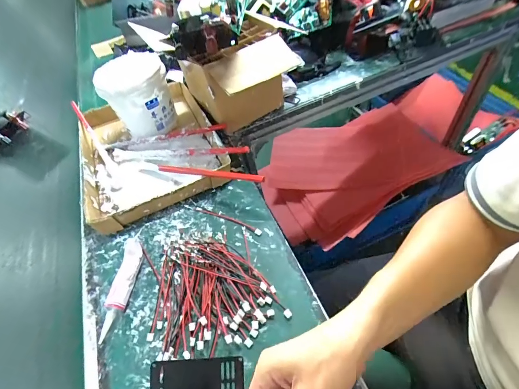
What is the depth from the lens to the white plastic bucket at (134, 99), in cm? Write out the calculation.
Edges: (128, 50), (149, 136)
Physical size parallel to the image plane ~ 17.4 cm
Size in the image = sqrt((149 - 128)**2 + (136 - 50)**2) = 89 px
Focal length ~ 290 px
Distance = focal length * physical size / size in the image = 290 * 17.4 / 89 = 56.7 cm
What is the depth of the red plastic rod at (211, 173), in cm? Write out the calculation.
Edges: (158, 167), (264, 179)
Physical size parallel to the image plane ~ 16.9 cm
Size in the image = sqrt((264 - 158)**2 + (179 - 167)**2) = 107 px
Distance = focal length * physical size / size in the image = 290 * 16.9 / 107 = 45.8 cm
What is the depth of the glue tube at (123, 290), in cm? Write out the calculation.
Edges: (137, 238), (100, 344)
Physical size parallel to the image plane ~ 15.3 cm
Size in the image = sqrt((137 - 100)**2 + (344 - 238)**2) = 112 px
Distance = focal length * physical size / size in the image = 290 * 15.3 / 112 = 39.6 cm
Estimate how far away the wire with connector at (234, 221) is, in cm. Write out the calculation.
Edges: (195, 207), (261, 233)
Physical size parallel to the image plane ~ 10.9 cm
Size in the image = sqrt((261 - 195)**2 + (233 - 207)**2) = 71 px
Distance = focal length * physical size / size in the image = 290 * 10.9 / 71 = 44.5 cm
